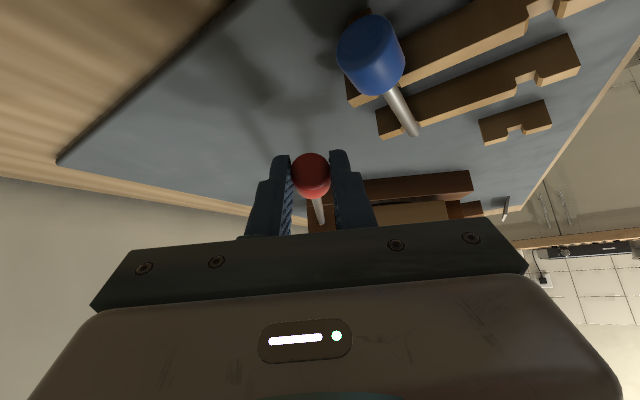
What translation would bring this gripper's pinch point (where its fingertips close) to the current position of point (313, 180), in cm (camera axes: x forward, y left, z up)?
(-1.6, -0.2, -1.0)

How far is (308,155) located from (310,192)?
22 mm

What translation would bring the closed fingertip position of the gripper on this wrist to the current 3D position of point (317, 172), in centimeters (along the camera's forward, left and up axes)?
(-1.5, -0.4, -0.5)

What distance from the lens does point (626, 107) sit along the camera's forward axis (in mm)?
1172

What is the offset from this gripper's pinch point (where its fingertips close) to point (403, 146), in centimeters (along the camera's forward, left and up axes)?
(7.3, -8.2, 2.8)

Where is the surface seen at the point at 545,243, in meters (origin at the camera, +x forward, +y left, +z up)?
(1.201, -1.050, -0.203)

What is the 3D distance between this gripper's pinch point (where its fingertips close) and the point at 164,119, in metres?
0.100

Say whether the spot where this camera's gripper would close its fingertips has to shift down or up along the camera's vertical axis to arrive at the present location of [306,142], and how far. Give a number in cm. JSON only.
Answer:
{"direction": "up", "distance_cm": 2.6}

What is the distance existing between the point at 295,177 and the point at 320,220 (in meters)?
0.137

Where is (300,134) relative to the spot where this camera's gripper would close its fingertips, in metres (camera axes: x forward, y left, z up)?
(0.037, 0.009, 0.030)

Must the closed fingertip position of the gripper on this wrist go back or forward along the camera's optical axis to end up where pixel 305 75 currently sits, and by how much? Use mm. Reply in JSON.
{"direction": "back", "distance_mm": 22}

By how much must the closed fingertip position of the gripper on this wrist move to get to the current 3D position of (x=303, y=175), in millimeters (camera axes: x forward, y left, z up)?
(-15, 4, -7)

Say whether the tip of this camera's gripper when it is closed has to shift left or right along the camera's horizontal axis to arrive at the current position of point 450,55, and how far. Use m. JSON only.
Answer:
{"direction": "right", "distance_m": 0.061}

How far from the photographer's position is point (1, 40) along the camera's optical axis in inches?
4.52

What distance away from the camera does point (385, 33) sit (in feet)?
0.310

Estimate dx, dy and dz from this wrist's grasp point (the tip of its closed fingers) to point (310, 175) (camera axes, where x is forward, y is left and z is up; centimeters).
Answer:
(-1.5, 0.0, -0.7)

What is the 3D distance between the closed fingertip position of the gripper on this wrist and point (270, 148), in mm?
69

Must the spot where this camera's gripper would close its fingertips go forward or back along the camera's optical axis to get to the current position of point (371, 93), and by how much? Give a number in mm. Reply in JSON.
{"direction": "back", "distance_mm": 48}

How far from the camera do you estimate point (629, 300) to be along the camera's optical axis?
1434mm
